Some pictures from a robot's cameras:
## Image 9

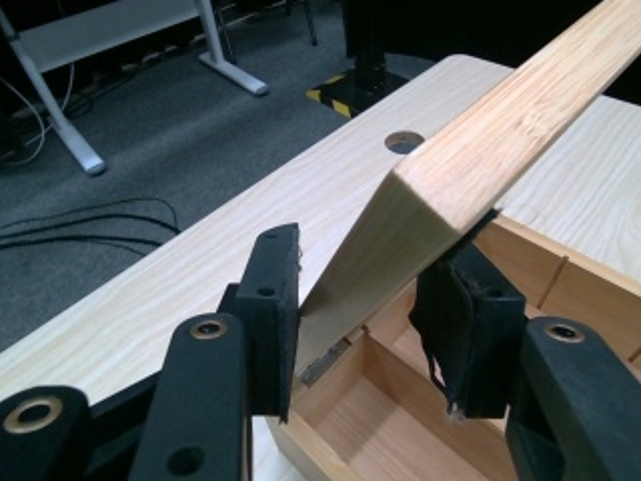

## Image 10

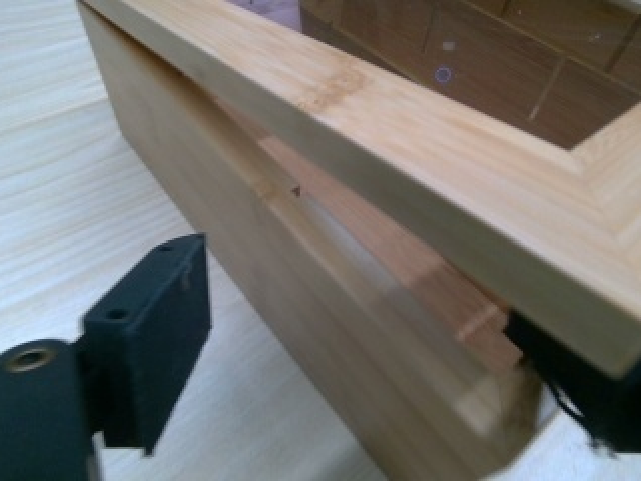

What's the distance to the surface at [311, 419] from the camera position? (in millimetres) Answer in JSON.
{"estimate_mm": 155}
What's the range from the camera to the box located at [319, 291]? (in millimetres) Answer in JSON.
{"estimate_mm": 118}
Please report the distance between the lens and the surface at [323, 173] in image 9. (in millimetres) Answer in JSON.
{"estimate_mm": 513}
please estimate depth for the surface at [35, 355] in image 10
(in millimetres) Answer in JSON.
{"estimate_mm": 65}
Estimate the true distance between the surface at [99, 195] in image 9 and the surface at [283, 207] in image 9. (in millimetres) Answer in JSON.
{"estimate_mm": 1284}
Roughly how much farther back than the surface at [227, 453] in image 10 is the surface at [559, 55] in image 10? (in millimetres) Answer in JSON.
{"estimate_mm": 38}
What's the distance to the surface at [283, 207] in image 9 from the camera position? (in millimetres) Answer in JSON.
{"estimate_mm": 476}
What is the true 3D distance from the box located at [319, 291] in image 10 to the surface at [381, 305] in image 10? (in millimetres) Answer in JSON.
{"estimate_mm": 22}
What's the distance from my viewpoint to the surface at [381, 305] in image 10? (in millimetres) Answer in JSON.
{"estimate_mm": 102}
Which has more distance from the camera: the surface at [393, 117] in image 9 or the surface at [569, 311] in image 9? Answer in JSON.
{"estimate": "surface at [393, 117] in image 9"}
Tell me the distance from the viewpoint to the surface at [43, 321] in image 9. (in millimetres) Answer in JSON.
{"estimate_mm": 1165}
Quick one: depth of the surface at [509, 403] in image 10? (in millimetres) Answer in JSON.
{"estimate_mm": 76}
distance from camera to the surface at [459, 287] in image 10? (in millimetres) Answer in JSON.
{"estimate_mm": 188}
